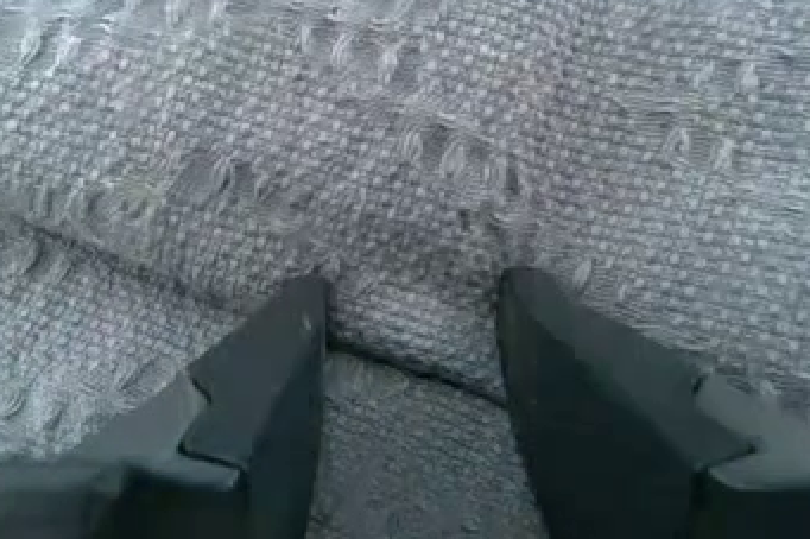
[INFO] the towel @ (416, 286) distance (gripper tips): 0.3 inches
